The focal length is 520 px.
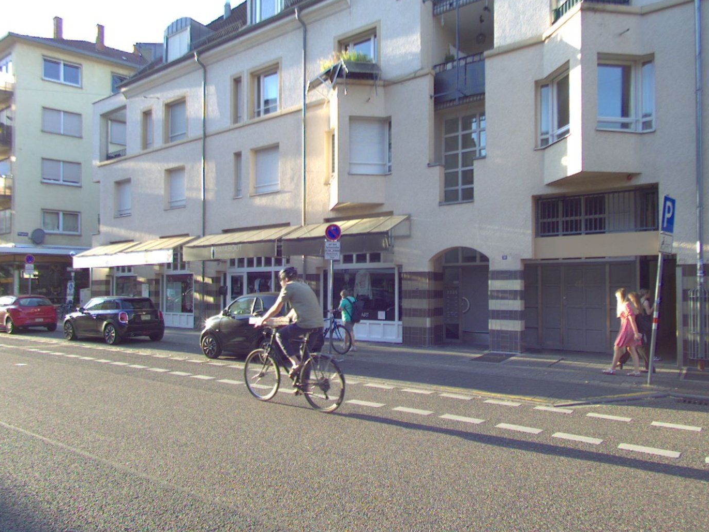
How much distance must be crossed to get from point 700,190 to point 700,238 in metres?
0.96

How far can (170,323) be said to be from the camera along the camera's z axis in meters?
21.2

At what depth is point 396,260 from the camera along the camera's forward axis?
14.8 metres

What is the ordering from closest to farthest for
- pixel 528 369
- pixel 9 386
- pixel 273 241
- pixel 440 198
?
pixel 9 386 → pixel 528 369 → pixel 440 198 → pixel 273 241

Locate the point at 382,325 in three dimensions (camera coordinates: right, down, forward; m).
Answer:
(0.82, 1.72, 15.25)

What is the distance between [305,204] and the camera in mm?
16809

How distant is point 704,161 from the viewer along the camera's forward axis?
35.1 ft

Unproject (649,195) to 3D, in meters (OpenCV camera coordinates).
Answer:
(7.83, -1.81, 14.17)

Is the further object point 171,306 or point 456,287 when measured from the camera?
point 171,306

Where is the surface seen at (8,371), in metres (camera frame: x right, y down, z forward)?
(-6.54, 1.93, 9.39)

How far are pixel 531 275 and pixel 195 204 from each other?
504 inches

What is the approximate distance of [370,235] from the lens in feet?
45.2

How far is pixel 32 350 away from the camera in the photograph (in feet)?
43.7

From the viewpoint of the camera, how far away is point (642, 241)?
455 inches

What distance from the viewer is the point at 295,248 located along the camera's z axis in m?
15.2

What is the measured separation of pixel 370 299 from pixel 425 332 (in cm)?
229

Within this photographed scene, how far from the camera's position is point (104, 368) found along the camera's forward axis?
33.4 ft

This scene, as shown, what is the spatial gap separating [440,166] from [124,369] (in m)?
9.31

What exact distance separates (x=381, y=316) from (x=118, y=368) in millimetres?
7650

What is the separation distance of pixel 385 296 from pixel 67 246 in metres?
20.9

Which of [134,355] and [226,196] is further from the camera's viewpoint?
[226,196]

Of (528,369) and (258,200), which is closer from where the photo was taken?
(528,369)

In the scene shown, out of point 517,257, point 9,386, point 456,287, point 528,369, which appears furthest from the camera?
point 456,287
